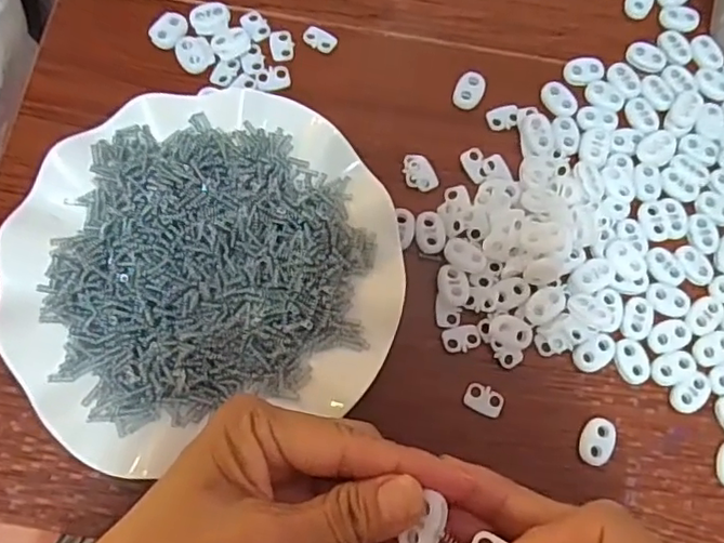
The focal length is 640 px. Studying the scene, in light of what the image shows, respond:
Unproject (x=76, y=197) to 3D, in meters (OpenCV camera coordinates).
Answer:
(-0.143, -0.037, 0.319)

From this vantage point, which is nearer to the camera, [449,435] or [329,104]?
[449,435]

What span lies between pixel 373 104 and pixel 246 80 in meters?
0.072

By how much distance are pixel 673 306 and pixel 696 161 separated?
3.32 inches

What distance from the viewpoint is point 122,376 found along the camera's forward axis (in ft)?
0.960

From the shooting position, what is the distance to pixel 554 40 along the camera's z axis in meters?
0.374

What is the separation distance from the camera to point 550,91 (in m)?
0.358

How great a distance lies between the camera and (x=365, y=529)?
0.694 ft

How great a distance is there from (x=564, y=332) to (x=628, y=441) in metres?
0.061

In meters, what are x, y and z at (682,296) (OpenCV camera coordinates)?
(0.165, 0.013, 0.329)

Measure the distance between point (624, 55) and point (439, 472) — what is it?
0.274m

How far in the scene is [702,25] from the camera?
37.7cm

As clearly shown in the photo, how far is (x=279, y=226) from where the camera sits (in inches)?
12.44

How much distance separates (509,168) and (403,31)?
0.103 metres

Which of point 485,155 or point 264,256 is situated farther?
point 485,155

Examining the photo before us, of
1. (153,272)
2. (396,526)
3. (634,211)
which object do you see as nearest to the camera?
(396,526)

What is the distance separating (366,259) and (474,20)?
167 millimetres

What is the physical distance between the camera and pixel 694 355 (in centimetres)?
32.1

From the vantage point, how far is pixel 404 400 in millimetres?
314

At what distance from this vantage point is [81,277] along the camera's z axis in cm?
30.4

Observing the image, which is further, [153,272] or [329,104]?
[329,104]

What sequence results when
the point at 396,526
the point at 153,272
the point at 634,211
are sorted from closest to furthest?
the point at 396,526, the point at 153,272, the point at 634,211

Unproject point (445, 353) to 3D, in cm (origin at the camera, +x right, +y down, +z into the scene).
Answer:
(4.2, 4.1, 32.0)
